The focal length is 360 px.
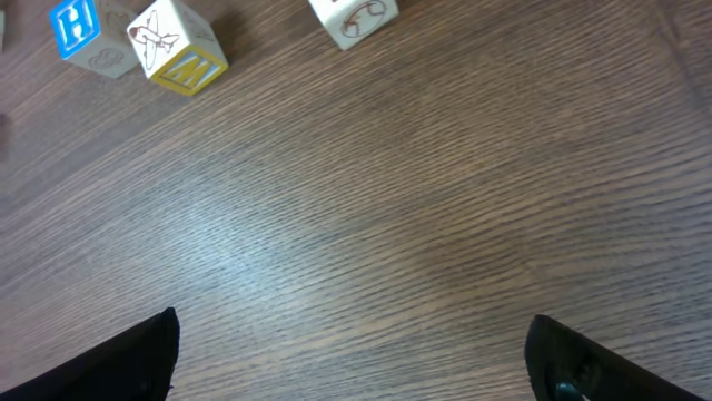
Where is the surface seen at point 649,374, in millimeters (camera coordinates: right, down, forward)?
(53, 31, 63)

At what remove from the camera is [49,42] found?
242mm

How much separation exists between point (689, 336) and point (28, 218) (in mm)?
361

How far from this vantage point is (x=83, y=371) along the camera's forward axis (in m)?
0.063

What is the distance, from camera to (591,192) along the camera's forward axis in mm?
141

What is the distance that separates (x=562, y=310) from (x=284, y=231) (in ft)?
0.417

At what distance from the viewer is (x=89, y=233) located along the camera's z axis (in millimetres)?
223

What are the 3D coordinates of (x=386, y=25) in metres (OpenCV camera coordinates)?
(0.016, -0.082, 0.169)

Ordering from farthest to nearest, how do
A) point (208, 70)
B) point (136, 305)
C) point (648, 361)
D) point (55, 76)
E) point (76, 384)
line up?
point (55, 76) > point (136, 305) > point (208, 70) > point (648, 361) > point (76, 384)

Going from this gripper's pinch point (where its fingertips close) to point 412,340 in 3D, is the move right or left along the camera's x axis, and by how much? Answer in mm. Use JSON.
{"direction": "right", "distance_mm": 27}

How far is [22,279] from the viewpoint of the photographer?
24.0 cm

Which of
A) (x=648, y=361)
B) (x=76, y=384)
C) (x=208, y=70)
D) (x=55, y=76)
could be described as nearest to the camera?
(x=76, y=384)

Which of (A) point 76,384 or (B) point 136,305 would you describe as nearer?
(A) point 76,384

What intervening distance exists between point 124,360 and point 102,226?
0.597ft

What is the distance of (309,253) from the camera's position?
0.177 metres

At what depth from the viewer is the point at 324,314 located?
6.81 inches

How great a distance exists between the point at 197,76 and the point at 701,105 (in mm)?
219

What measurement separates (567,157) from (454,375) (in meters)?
0.102

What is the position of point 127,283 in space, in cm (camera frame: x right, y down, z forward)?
(-13.3, 5.0, 21.1)

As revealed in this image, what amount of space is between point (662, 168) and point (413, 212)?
95mm

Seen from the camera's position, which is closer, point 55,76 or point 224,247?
point 224,247

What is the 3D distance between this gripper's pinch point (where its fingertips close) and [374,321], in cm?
7.5

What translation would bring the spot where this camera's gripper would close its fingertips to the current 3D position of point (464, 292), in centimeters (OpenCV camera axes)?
(4.8, 0.5, 5.9)

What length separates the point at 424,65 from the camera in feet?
0.534

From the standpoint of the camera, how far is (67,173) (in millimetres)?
232

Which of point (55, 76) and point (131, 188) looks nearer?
point (131, 188)

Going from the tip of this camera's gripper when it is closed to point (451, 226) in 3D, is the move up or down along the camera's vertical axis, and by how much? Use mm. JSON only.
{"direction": "up", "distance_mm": 23}
